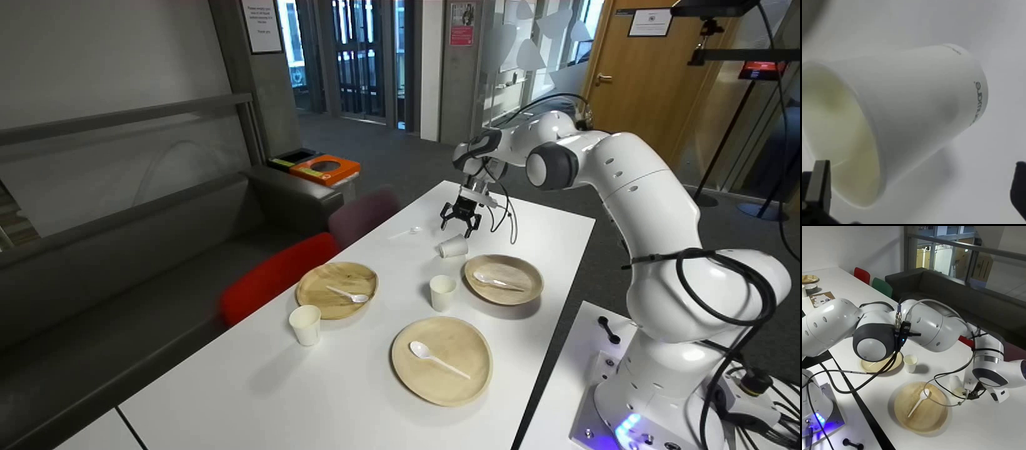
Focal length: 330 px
Prompt: Checking: how far is point (960, 168) from the tapered white paper cup near (922, 102)? Measure in meters.
Response: 0.101 m

Prompt: For this photo, is point (1009, 84) or the tapered white paper cup near (922, 102) closer to the camera?
Response: the tapered white paper cup near (922, 102)

Prompt: I want to know how far point (1017, 25) is from the camera. Measure in meters.
Response: 0.291 m

Prompt: Taking 0.08 m as the threshold, is point (812, 23) beyond it from the camera?
Response: yes

Prompt: Depth of point (960, 168) from the viewer? Measure in meters.
Response: 0.246 m

Prompt: Distance of point (987, 150) from the lens? Measure in meters.
Response: 0.261 m

Prompt: Measure how far point (1009, 84) and point (987, 150) are from each other. Measure in meters.
Response: 0.057 m

